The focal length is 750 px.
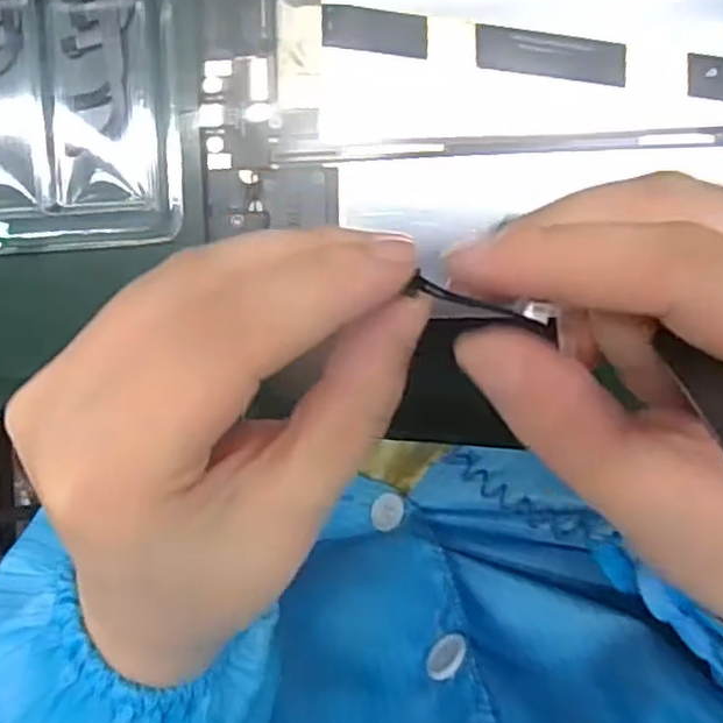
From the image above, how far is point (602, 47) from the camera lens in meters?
0.241

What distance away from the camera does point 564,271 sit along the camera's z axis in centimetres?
13.9

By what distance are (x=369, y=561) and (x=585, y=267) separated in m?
0.253

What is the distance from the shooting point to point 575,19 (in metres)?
0.241

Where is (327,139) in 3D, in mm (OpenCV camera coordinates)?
(-14, -76, 247)

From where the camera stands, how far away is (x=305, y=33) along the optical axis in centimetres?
24.1

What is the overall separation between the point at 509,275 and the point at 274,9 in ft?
0.496

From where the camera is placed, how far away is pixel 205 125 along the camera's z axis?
0.802ft

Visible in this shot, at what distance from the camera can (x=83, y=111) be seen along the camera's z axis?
263 mm

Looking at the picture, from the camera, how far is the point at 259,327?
0.416 feet

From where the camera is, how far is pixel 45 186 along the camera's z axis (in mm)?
267

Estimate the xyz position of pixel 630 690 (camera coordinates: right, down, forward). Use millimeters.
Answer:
(93, 118, 312)

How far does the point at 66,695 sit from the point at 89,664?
13mm

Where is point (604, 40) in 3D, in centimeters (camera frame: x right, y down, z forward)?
(7.4, -10.3, 24.2)

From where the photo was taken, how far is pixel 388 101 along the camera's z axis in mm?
245
